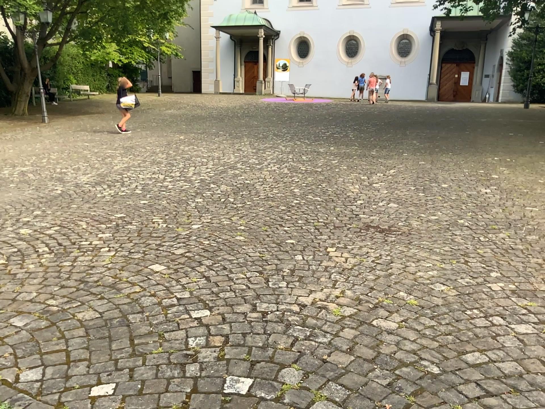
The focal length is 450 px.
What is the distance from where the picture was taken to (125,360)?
6.10ft

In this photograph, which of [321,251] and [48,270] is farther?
[321,251]

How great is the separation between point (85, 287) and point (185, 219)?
5.55 ft

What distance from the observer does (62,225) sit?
12.9 ft

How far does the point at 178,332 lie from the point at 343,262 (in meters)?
1.44

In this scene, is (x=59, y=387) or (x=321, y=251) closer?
(x=59, y=387)

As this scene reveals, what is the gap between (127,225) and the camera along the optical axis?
3992 mm

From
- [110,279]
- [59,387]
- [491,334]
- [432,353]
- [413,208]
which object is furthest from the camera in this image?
[413,208]

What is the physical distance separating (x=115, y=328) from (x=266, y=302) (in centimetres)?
78

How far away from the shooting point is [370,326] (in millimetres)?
2227

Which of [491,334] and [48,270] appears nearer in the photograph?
[491,334]

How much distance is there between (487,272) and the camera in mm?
3023

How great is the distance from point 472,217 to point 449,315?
8.23 ft

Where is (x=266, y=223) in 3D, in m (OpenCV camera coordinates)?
(-0.02, 0.17, 4.16)

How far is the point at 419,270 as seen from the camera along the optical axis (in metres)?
3.04

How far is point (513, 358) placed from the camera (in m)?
1.95

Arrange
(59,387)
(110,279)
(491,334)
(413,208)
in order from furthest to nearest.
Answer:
1. (413,208)
2. (110,279)
3. (491,334)
4. (59,387)

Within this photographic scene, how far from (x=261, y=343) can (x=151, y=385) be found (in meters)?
0.53

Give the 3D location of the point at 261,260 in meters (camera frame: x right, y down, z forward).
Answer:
(-0.04, 0.39, 3.19)

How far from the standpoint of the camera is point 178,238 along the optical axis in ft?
12.0

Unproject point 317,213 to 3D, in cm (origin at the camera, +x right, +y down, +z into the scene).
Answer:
(50, 8, 458)

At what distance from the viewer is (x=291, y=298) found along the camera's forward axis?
8.29 feet

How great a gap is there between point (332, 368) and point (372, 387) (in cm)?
19
